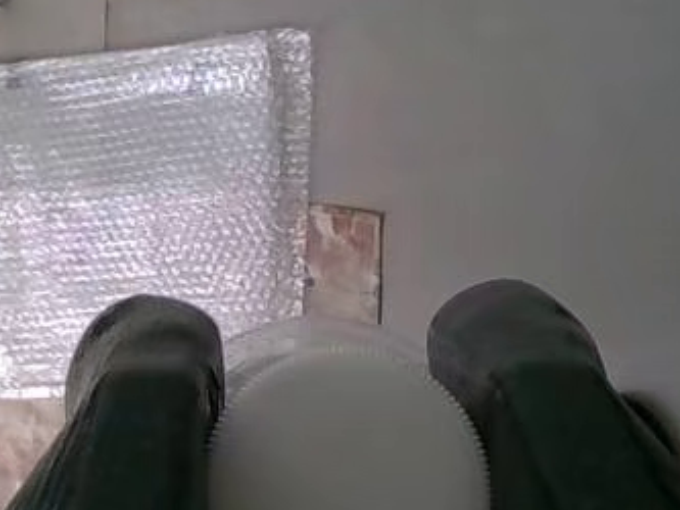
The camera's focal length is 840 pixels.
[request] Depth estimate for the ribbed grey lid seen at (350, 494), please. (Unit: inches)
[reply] 3.0
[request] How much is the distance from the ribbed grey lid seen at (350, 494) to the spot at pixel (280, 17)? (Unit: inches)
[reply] 24.5
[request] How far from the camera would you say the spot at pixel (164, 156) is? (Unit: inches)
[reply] 26.7
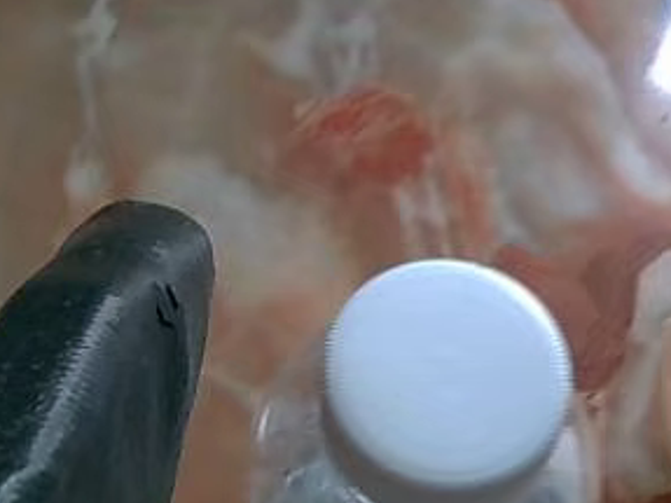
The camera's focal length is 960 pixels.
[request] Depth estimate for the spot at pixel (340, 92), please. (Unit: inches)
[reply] 11.6
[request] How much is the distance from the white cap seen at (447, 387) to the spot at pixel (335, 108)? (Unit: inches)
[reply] 8.0
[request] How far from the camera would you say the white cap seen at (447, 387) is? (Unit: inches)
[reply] 3.9
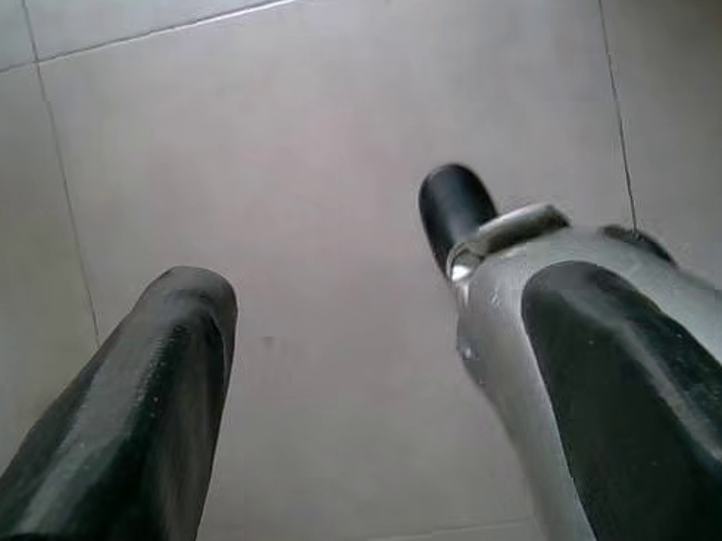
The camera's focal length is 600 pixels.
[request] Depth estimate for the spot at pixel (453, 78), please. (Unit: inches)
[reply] 23.2
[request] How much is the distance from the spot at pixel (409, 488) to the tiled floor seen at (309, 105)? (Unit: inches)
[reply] 16.6
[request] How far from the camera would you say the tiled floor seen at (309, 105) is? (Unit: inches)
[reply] 23.9
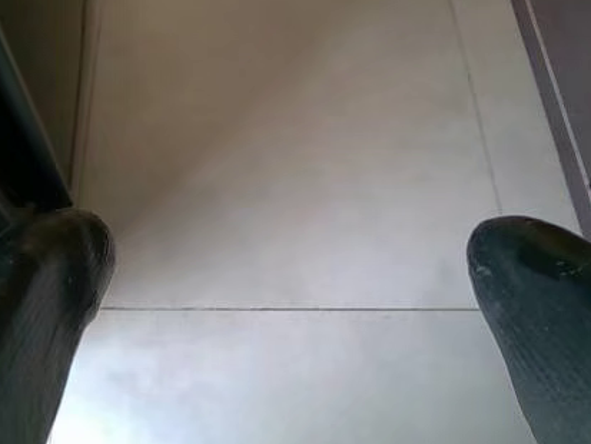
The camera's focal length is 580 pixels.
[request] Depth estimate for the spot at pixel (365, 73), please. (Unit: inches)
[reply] 35.6
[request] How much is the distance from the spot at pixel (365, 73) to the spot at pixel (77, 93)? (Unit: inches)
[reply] 17.3
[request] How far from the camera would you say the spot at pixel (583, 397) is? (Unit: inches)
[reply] 3.0
